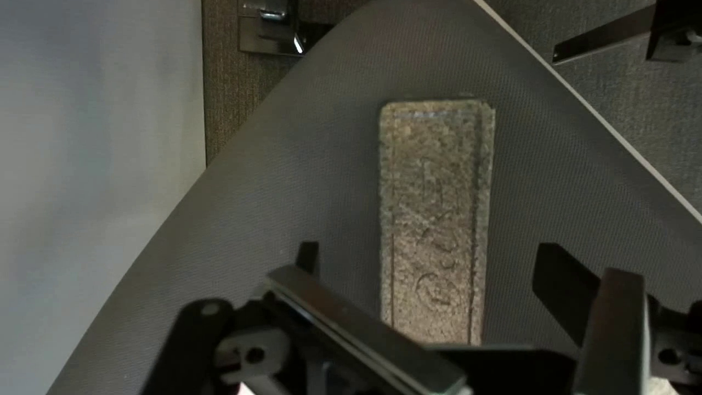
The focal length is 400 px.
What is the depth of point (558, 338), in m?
0.233
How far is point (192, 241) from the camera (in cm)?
23.3
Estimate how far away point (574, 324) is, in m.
0.134
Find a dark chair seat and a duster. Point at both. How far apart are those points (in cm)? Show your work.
Dark chair seat: at (307, 180), depth ≈ 22.0 cm
Duster: at (436, 209), depth ≈ 21.9 cm
Gap in the image plane ≈ 7.2 cm
Depth gap = 22.0 - 21.9 = 0.1 cm
Total distance = sqrt(gap in the image plane^2 + depth gap^2) = sqrt(7.2^2 + 0.1^2) = 7.2 cm
